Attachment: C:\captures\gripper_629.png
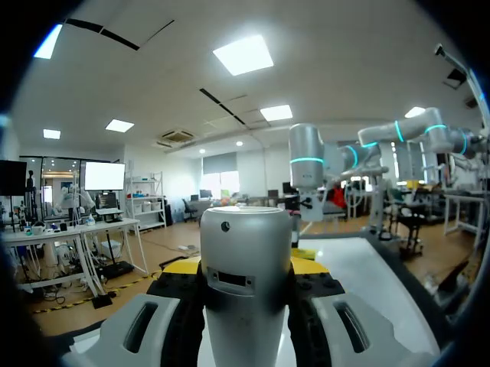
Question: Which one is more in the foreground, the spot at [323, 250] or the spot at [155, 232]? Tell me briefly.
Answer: Closer: the spot at [323, 250]

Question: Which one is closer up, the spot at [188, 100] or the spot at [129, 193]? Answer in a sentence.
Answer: The nearer one is the spot at [188, 100].

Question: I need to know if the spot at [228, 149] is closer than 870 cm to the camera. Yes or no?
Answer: Yes

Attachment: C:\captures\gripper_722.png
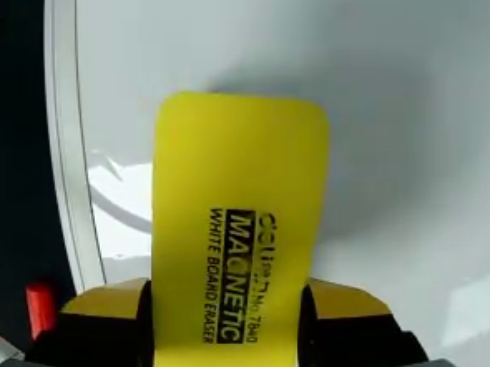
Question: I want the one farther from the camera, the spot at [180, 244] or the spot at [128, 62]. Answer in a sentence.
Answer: The spot at [128, 62] is further away.

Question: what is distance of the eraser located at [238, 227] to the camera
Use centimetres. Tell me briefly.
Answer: Maybe 9 cm.

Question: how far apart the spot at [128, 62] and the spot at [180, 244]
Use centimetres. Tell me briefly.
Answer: Close to 9 cm.

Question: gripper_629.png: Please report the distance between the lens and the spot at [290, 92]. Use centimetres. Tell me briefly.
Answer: Around 240 cm.

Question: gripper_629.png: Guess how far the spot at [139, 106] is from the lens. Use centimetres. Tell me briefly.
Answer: Depth: 217 cm.

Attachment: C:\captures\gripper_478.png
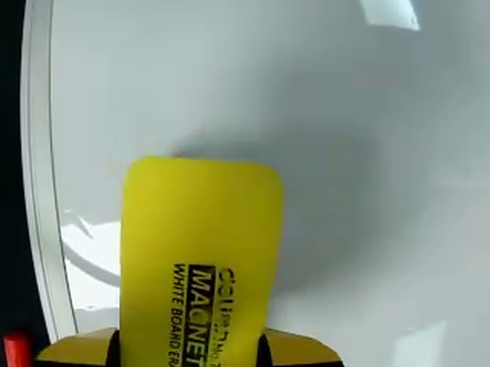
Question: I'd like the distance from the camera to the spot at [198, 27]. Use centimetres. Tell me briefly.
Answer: Around 15 cm.

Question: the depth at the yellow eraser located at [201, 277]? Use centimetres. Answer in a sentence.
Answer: I'd estimate 9 cm.

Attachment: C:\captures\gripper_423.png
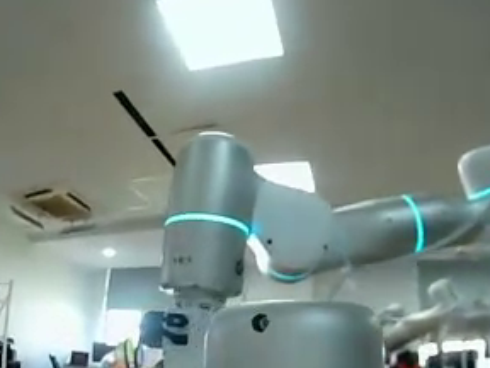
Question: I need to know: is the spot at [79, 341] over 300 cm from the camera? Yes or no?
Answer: Yes

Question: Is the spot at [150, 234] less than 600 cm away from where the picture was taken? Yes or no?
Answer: Yes

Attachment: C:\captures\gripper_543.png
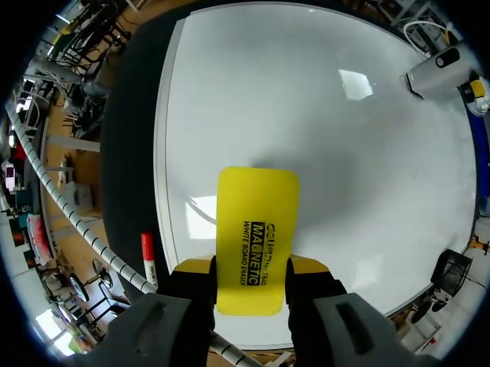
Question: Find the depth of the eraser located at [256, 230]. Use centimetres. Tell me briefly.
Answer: About 9 cm.

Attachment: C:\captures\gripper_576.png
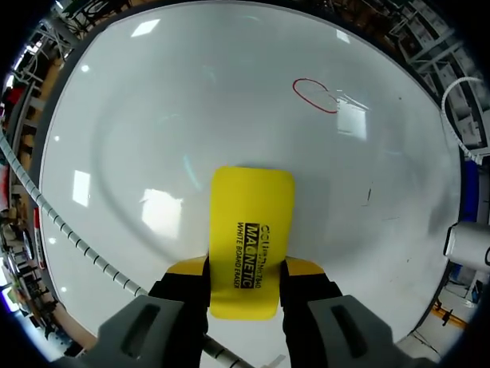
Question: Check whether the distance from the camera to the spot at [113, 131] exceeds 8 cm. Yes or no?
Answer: Yes

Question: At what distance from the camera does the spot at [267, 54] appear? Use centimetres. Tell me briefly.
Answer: Roughly 13 cm.

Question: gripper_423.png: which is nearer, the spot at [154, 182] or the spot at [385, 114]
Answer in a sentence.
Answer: The spot at [385, 114] is closer.

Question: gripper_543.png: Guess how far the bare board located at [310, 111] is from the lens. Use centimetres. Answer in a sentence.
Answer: The camera is 15 cm from the bare board located at [310, 111].

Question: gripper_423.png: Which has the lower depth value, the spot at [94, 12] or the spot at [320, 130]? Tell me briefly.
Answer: The spot at [94, 12], by the look of it.

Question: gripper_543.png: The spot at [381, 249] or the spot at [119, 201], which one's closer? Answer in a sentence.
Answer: I'd say the spot at [381, 249].

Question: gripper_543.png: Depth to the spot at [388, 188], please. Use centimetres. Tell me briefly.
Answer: Roughly 15 cm.

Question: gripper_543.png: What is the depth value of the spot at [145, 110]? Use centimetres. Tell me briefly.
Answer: 17 cm or so.

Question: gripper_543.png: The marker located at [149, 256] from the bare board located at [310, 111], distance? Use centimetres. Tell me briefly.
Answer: About 26 cm, straight-line.

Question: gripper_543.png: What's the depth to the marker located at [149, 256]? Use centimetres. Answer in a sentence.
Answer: The camera is 17 cm from the marker located at [149, 256].

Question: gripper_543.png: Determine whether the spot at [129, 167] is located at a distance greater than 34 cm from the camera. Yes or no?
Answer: No

